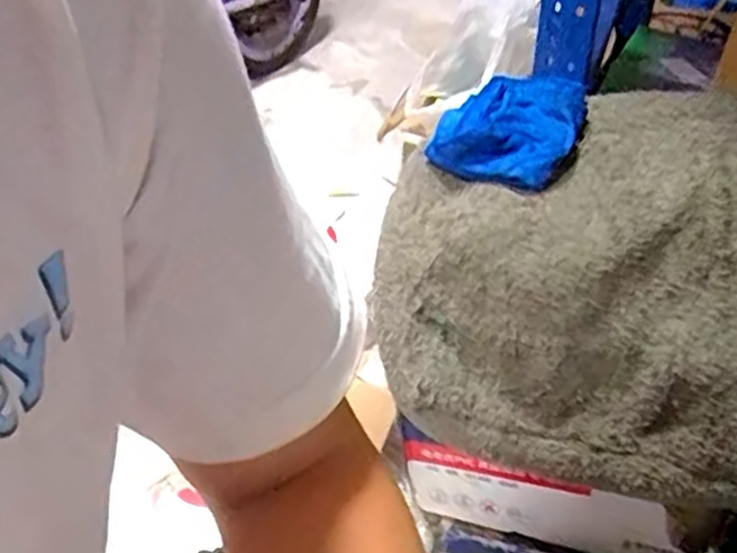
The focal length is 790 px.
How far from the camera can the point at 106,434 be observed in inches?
11.90

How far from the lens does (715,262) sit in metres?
0.802

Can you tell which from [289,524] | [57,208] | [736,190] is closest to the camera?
[57,208]

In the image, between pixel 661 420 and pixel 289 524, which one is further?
pixel 661 420

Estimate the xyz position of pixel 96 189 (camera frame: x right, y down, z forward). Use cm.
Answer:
(-7.4, -2.3, 22.5)

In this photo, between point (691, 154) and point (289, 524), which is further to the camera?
point (691, 154)

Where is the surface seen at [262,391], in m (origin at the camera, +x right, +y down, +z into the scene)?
(-0.044, 0.048, 0.330)

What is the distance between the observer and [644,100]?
90.5cm

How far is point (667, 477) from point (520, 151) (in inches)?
15.98

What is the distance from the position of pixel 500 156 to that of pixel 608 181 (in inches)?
5.05

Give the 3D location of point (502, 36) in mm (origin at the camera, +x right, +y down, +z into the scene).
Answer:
(201, -355, 1186)

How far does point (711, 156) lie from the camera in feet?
2.742

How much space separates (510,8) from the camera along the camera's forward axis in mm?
1183

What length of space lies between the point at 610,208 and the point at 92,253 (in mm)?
701

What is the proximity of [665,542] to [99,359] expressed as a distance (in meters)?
0.882

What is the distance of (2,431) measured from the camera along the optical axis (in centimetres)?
22.9

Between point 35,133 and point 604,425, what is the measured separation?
770 mm

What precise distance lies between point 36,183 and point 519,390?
0.731 meters

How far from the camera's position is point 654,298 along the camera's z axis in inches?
32.74

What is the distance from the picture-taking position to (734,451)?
2.650 ft

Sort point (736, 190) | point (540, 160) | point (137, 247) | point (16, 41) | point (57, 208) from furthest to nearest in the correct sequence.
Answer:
point (540, 160)
point (736, 190)
point (137, 247)
point (57, 208)
point (16, 41)

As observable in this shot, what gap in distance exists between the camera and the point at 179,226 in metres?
0.255
